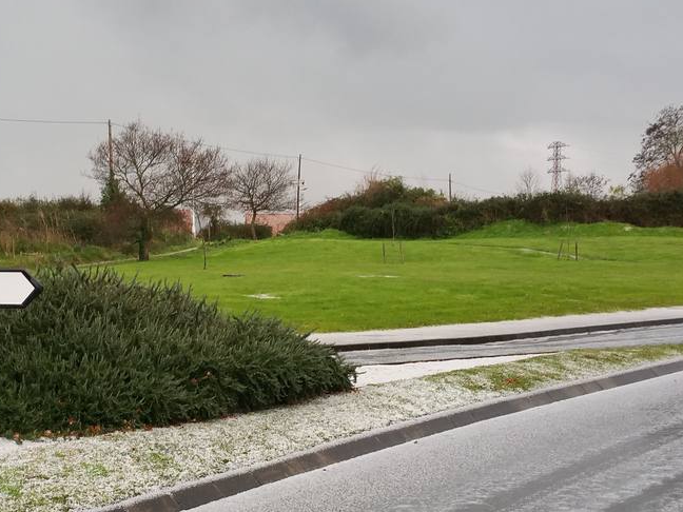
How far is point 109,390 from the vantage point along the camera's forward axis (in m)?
8.21

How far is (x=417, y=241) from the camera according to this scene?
66.4 metres

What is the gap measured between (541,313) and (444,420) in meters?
17.4

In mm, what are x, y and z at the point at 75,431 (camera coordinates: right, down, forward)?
(-2033, 1342, 7858)

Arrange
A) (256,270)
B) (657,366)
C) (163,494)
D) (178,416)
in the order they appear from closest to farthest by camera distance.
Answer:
1. (163,494)
2. (178,416)
3. (657,366)
4. (256,270)

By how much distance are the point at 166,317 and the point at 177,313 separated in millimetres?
225

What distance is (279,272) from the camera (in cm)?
4028

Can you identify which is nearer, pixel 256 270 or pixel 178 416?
pixel 178 416

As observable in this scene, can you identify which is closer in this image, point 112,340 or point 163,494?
point 163,494

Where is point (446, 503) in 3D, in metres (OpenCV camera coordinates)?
(0.66, 1.58, 6.81)

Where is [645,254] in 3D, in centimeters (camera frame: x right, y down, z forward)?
(1486, 0, 5490)

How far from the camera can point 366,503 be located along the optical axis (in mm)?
6772

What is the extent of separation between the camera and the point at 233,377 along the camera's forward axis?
30.1 ft

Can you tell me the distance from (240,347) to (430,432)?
187 cm

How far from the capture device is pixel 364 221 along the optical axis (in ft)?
242

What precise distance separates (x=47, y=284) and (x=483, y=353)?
9777mm

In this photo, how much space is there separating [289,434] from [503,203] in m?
66.6

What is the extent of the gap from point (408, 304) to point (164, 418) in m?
19.6

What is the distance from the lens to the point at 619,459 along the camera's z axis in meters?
8.41

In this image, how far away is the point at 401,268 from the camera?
43590 mm

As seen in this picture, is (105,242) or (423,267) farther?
(105,242)

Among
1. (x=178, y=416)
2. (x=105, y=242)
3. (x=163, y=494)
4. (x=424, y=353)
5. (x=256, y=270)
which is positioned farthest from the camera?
(x=105, y=242)

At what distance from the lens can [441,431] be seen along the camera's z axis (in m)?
9.74
